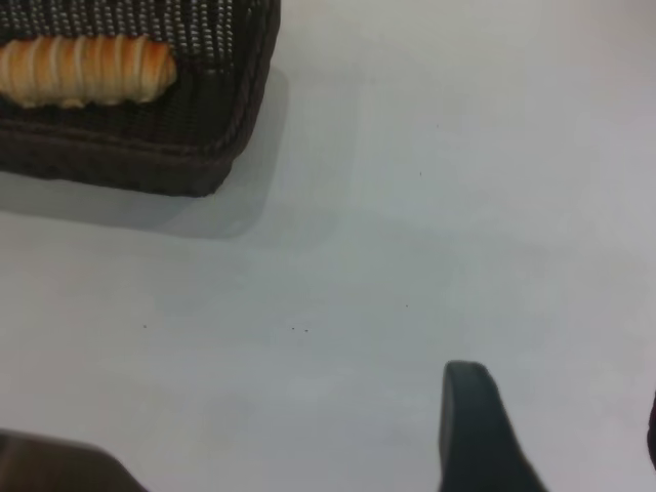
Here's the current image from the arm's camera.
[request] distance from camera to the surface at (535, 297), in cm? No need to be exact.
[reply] 48 centimeters.
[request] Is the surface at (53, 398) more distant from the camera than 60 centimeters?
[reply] No.
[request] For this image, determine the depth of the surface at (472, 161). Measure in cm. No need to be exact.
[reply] 54 centimeters.
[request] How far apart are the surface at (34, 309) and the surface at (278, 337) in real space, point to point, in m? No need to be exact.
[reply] 0.18 meters.
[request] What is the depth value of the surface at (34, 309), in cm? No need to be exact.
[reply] 45 centimeters.
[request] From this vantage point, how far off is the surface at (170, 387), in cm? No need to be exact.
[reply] 43 centimeters.
